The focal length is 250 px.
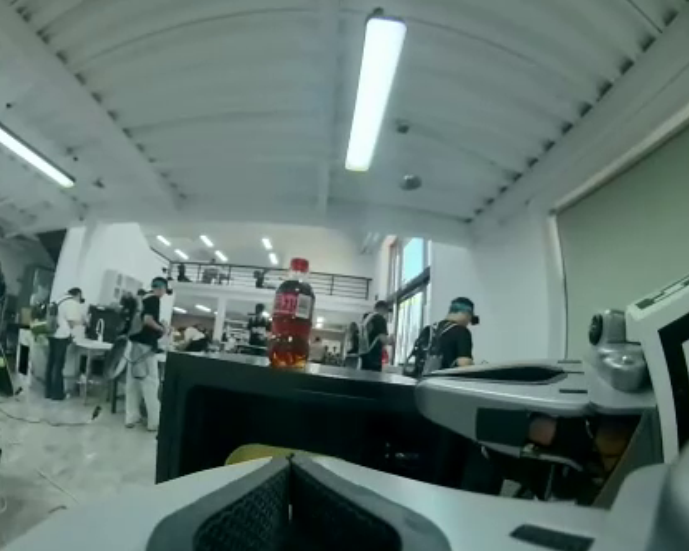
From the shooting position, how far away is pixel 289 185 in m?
2.77

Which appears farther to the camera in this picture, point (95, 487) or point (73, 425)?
point (73, 425)

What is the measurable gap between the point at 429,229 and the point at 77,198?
15.882 feet

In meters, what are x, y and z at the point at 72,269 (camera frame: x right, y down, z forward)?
(-4.132, -0.351, 2.515)

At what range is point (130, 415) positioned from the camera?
1594mm

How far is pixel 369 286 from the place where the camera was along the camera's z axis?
4693mm

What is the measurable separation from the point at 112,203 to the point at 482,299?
5017mm

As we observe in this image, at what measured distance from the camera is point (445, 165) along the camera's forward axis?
2.40 m

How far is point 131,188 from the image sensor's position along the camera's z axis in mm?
2459

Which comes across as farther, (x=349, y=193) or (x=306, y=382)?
(x=349, y=193)

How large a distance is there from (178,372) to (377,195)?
2.95 meters

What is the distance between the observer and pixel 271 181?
2.70 meters

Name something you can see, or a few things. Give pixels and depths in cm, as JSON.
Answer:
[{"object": "red bottle", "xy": [289, 314], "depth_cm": 32.6}]

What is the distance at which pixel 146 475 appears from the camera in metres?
1.02

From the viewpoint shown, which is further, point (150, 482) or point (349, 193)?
point (349, 193)

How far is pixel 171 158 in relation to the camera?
2156mm

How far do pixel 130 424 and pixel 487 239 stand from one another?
437.5 centimetres

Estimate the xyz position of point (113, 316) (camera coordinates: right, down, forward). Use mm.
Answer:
(-3106, 418, 2471)
